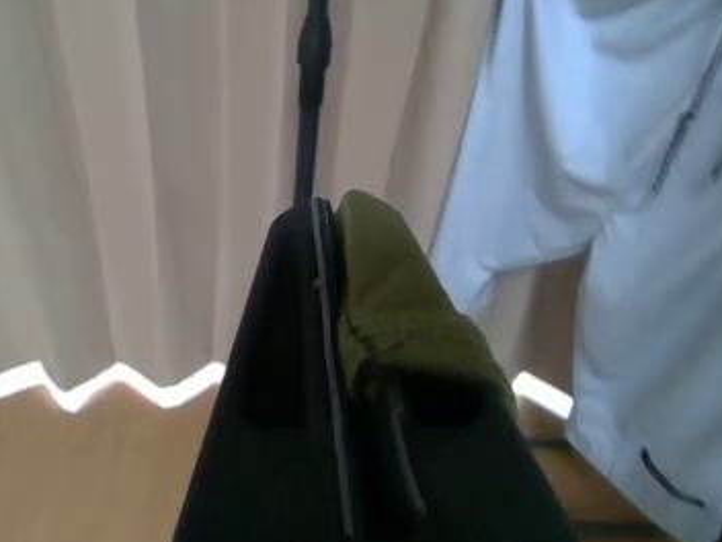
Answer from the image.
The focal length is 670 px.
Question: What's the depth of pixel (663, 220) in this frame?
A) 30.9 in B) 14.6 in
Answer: A)

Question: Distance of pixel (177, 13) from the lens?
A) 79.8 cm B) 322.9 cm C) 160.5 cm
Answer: A)

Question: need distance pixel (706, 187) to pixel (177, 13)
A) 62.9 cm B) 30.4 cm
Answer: A)

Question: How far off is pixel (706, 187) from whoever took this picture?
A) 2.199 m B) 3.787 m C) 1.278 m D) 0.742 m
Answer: D)

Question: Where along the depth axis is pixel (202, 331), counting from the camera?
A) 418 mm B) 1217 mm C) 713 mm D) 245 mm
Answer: B)

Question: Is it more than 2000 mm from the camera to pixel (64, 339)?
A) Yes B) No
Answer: B)

